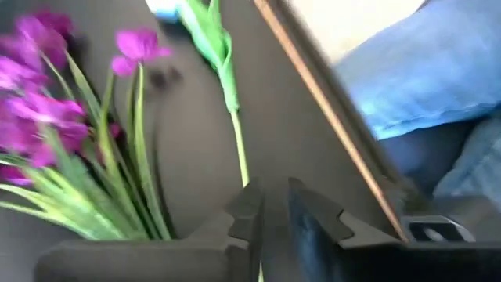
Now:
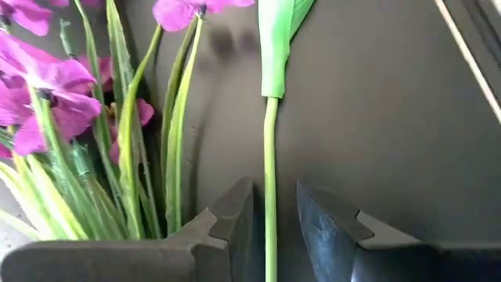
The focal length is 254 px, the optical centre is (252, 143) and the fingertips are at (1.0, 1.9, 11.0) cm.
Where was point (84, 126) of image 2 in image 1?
[72, 144]
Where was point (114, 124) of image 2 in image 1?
[94, 141]
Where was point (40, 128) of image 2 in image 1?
[50, 148]
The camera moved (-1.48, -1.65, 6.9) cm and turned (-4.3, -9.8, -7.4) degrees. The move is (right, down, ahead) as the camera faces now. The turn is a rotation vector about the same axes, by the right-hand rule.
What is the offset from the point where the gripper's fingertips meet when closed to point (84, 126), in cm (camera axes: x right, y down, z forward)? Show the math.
In image 1: (72, 144)
Lens distortion: small
Corrected for the turn = (72, 144) rotated by (4.3, 9.8, 7.4) degrees = (132, 107)
Shift in x = 132 − 84 = 48 px
Pixels from centre = 132 − 252 = -120 px
Depth = (focal length × move right − pixels from centre × move ahead) ÷ shift = (254 × (-1.48) − (-120) × 6.9) ÷ 48 = (-375.92 − (-828)) ÷ 48 = 452.08 ÷ 48 = 9.4 cm
Right of the camera = (x − centre x) × depth ÷ focal length = (84 − 252) × 9.4 ÷ 254 = -6.2 cm
Down from the camera = (y − centre y) × depth ÷ focal length = (126 − 143) × 9.4 ÷ 254 = -0.6 cm
Offset = (right, down, depth) − fingertips = (-6.2, -0.6, 9.4) − (1.0, 1.9, 11.0) = (-7.2, -2.5, -1.6) cm
Between the fingers? no
